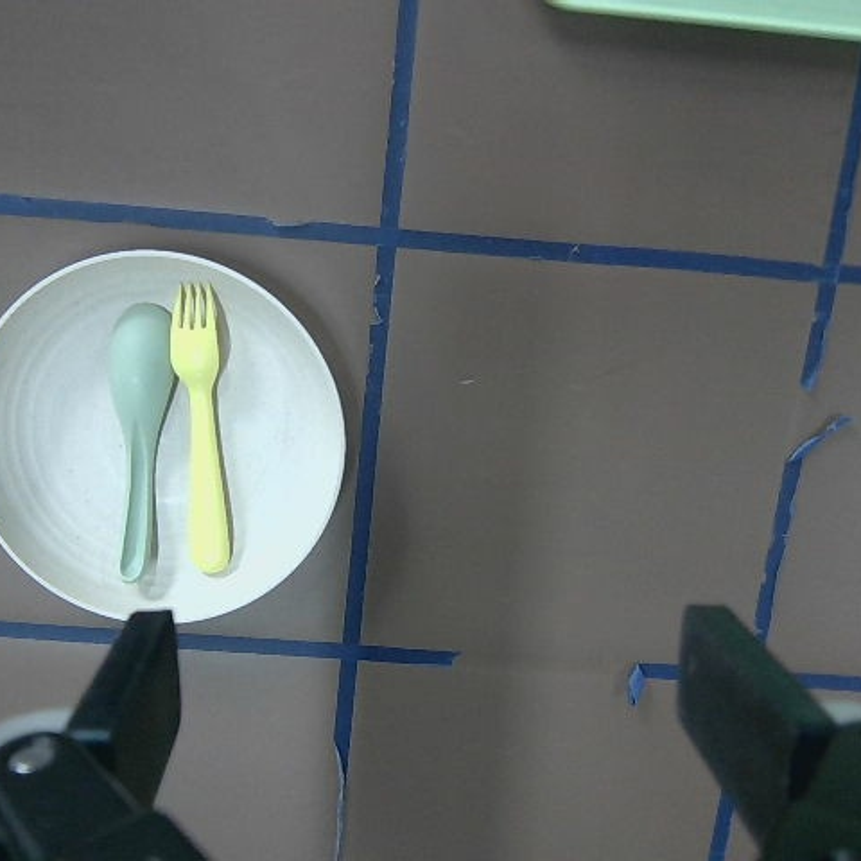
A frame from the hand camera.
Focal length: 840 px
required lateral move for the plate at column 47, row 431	left
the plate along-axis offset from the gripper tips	286 millimetres
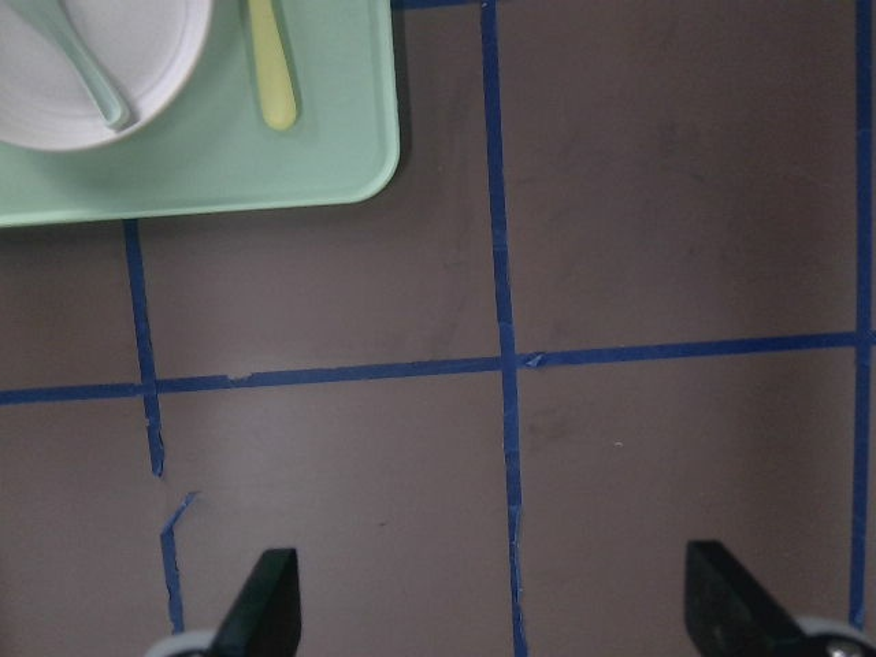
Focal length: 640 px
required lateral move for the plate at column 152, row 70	left
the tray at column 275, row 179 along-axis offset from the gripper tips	262 millimetres
